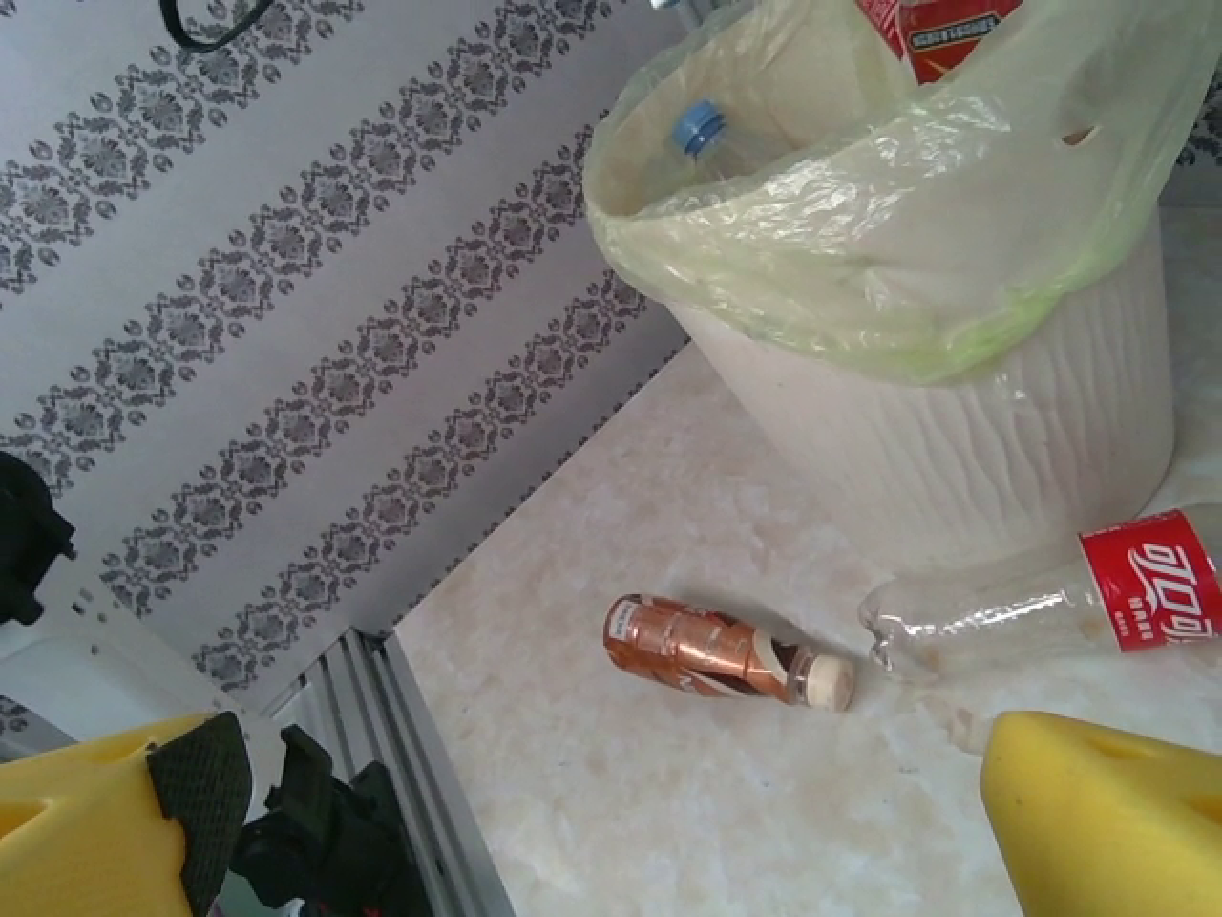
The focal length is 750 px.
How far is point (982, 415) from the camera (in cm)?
35.3
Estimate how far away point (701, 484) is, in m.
0.667
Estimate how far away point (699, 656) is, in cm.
47.5
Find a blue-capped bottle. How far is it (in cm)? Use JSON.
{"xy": [699, 128], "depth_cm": 46.3}
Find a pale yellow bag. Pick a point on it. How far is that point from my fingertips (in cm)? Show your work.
Where the fingertips would meet: pixel (616, 750), depth ≈ 9.3 cm
Pale yellow bag: pixel (898, 211), depth ≈ 26.4 cm
Forward = object depth − fingertip depth = 26.4 − 9.3 = 17.1 cm
Right of the fingertips ≈ 10.1 cm
Down from the fingertips ≈ -12.6 cm
Straight-line distance = √(forward² + right² + down²) = √(17.1² + 10.1² + (-12.6)²) = 23.5 cm
